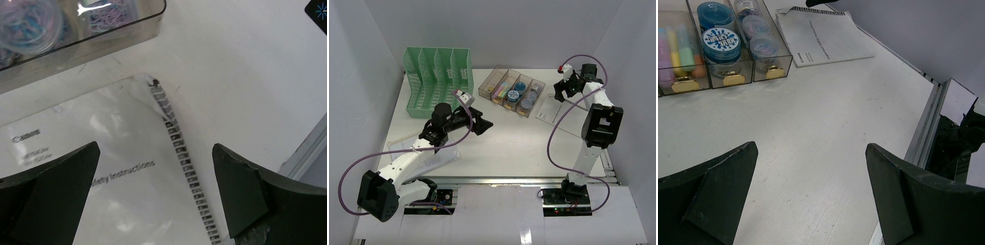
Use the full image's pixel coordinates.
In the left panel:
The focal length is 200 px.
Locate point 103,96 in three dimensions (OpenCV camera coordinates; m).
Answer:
(-0.068, -0.033, 0.227)

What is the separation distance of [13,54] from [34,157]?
0.377 feet

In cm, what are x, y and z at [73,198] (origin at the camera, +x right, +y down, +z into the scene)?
(-5.0, 4.0, 10.8)

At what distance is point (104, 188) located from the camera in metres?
0.237

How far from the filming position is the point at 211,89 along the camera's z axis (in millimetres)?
241

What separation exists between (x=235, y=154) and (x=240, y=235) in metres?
0.043

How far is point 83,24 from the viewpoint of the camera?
0.169 meters

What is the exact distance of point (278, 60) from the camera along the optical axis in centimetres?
24.8

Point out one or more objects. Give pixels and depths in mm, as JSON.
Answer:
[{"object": "binding", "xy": [179, 153], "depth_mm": 243}]

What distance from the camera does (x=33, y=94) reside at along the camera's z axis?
21.9 centimetres

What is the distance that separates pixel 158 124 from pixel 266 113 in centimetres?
13.9

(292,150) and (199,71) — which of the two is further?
(292,150)

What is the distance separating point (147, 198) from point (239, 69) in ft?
0.639

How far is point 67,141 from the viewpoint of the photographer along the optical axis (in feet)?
0.747

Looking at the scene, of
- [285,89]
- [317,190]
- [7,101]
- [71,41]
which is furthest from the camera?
[285,89]

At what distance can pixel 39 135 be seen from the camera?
0.734 feet

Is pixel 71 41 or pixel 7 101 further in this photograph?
pixel 7 101

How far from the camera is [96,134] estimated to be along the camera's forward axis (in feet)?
0.756
